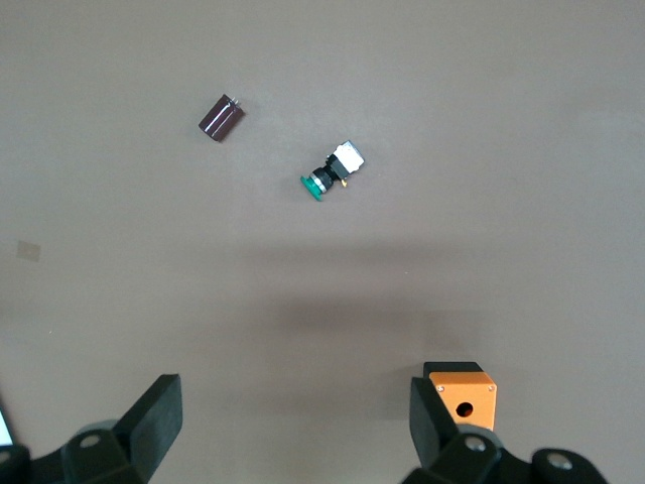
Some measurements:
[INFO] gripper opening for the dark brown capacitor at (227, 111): 31 mm
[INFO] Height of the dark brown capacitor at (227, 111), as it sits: 24 mm
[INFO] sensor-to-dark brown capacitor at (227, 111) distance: 473 mm
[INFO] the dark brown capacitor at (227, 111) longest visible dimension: 53 mm
